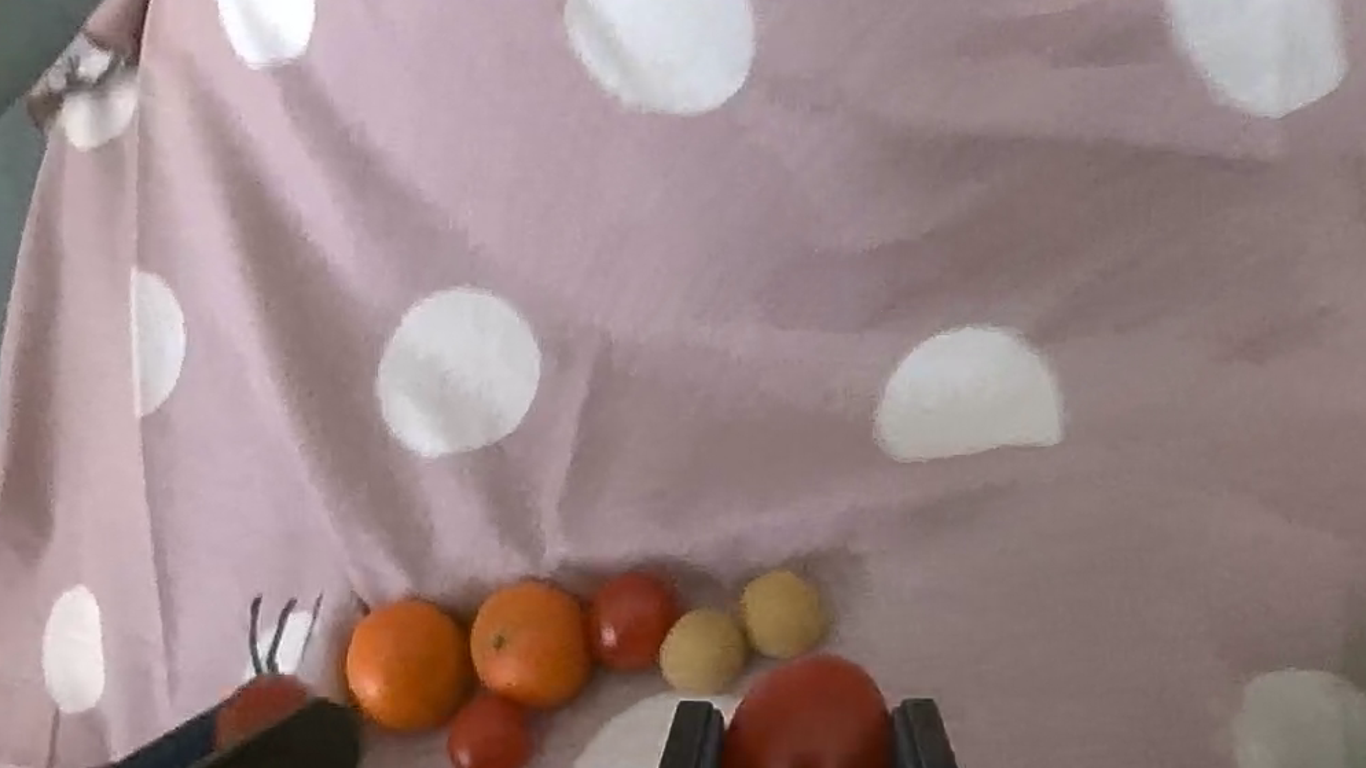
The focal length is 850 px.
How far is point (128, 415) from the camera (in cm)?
31.4
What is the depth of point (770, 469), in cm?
29.5
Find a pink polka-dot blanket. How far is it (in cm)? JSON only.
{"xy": [1098, 113], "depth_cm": 24.7}
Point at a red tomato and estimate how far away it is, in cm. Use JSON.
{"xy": [808, 732], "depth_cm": 11.0}
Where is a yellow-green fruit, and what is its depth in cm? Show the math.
Location: (785, 616)
Edges: (744, 628), (822, 601)
Size in pixels = √((822 − 744)² + (628 − 601)²) = 83 px
Actual size ≈ 2.5 cm
Distance = focal length × actual size / size in pixels = 850 × 2.5 / 83 = 25.6 cm
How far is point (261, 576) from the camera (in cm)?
31.2
